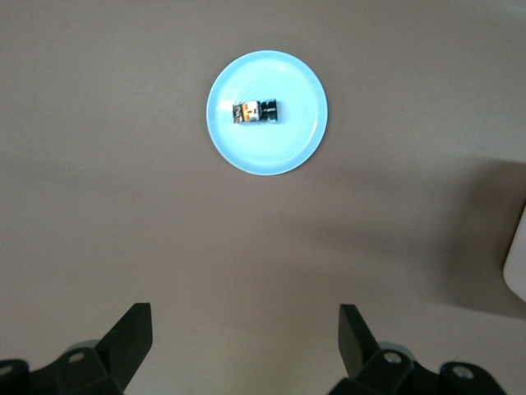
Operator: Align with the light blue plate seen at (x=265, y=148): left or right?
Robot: right
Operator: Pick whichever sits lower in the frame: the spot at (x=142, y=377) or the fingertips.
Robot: the spot at (x=142, y=377)
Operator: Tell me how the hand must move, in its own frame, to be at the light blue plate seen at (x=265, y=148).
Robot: 1.0 cm right, then 11.5 cm up, then 36.0 cm forward
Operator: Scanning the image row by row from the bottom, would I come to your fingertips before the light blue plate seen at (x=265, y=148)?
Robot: yes
